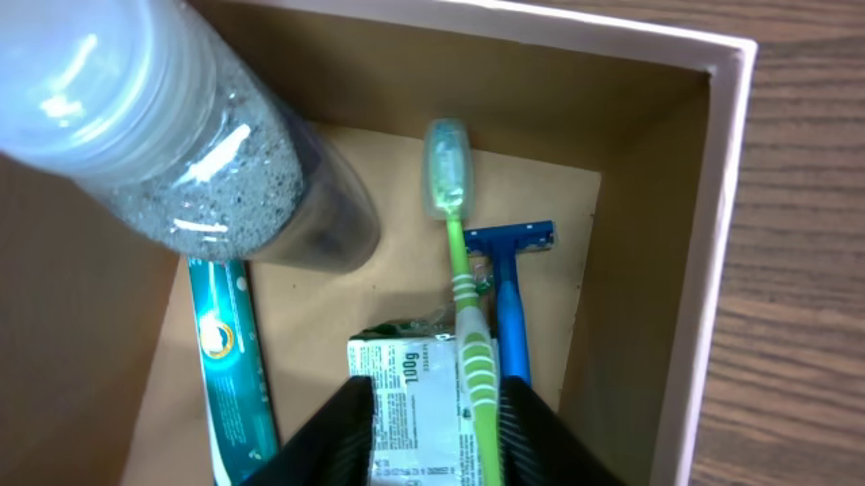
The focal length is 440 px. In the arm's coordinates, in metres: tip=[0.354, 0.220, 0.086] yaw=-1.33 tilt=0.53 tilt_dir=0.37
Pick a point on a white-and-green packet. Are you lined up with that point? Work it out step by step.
White-and-green packet: pixel (412, 407)
Spot straight below the gripper: (442, 355)
Error right in the picture: about -0.011 m
Error up in the picture: about -0.019 m
Picture right, in the arm's axes = (cos(yaw), sin(yaw)) = (cos(-1.33), sin(-1.33)) = (0.238, -0.971)
Picture up, in the arm's axes = (-sin(yaw), cos(yaw)) = (0.971, 0.238)
Move = error right * picture right + error up * picture up = -0.011 * (0.238, -0.971) + (-0.019) * (0.971, 0.238) = (-0.021, 0.006) m
Target = tip + move = (0.354, 0.220) + (-0.021, 0.006) = (0.333, 0.226) m
Distance to move = sqrt((-0.021)^2 + 0.006^2) = 0.022 m
Lined up (within 0.02 m)? 0.022 >= 0.02, so no
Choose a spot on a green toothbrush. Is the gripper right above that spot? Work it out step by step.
Green toothbrush: pixel (460, 270)
Spot straight below the gripper: (442, 355)
Error right in the picture: about 0.006 m
Error up in the picture: about 0.030 m
Picture right, in the arm's axes = (cos(yaw), sin(yaw)) = (cos(-1.33), sin(-1.33)) = (0.238, -0.971)
Picture up, in the arm's axes = (-sin(yaw), cos(yaw)) = (0.971, 0.238)
Move = error right * picture right + error up * picture up = 0.006 * (0.238, -0.971) + 0.030 * (0.971, 0.238) = (0.031, 0.001) m
Target = tip + move = (0.354, 0.220) + (0.031, 0.001) = (0.385, 0.221) m
Distance to move = sqrt(0.031^2 + 0.001^2) = 0.031 m
Lined up (within 0.02 m)? 0.031 >= 0.02, so no
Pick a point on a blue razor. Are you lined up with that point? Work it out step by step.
Blue razor: pixel (511, 290)
Spot straight below the gripper: (442, 355)
Error right in the picture: about 0.026 m
Error up in the picture: about 0.023 m
Picture right, in the arm's axes = (cos(yaw), sin(yaw)) = (cos(-1.33), sin(-1.33)) = (0.238, -0.971)
Picture up, in the arm's axes = (-sin(yaw), cos(yaw)) = (0.971, 0.238)
Move = error right * picture right + error up * picture up = 0.026 * (0.238, -0.971) + 0.023 * (0.971, 0.238) = (0.029, -0.020) m
Target = tip + move = (0.354, 0.220) + (0.029, -0.020) = (0.383, 0.200) m
Distance to move = sqrt(0.029^2 + (-0.020)^2) = 0.035 m
Lined up (within 0.02 m)? 0.035 >= 0.02, so no
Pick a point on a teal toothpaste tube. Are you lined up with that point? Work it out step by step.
Teal toothpaste tube: pixel (230, 351)
Spot straight below the gripper: (442, 355)
Error right in the picture: about -0.088 m
Error up in the picture: about -0.003 m
Picture right, in the arm's axes = (cos(yaw), sin(yaw)) = (cos(-1.33), sin(-1.33)) = (0.238, -0.971)
Picture up, in the arm's axes = (-sin(yaw), cos(yaw)) = (0.971, 0.238)
Move = error right * picture right + error up * picture up = -0.088 * (0.238, -0.971) + (-0.003) * (0.971, 0.238) = (-0.024, 0.085) m
Target = tip + move = (0.354, 0.220) + (-0.024, 0.085) = (0.330, 0.305) m
Distance to move = sqrt((-0.024)^2 + 0.085^2) = 0.088 m
Lined up (within 0.02 m)? 0.088 >= 0.02, so no
